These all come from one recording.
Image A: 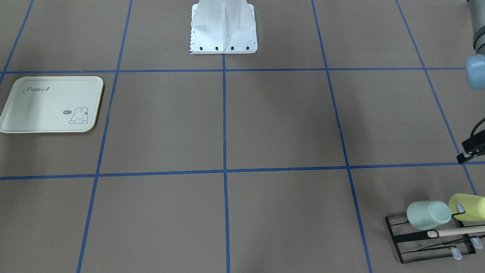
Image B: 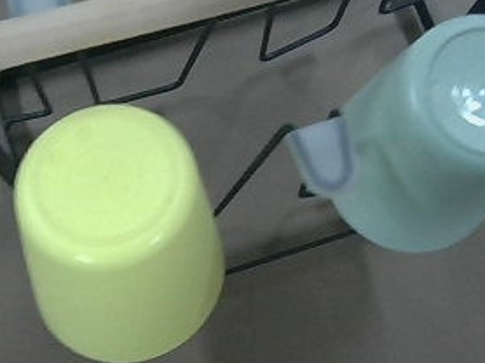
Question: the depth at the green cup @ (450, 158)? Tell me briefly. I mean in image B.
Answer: Around 25.9 cm.

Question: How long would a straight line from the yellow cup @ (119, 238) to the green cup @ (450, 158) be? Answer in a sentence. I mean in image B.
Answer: It comes to 10.8 cm.

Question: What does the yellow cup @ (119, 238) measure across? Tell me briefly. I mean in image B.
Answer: Close to 6.3 cm.

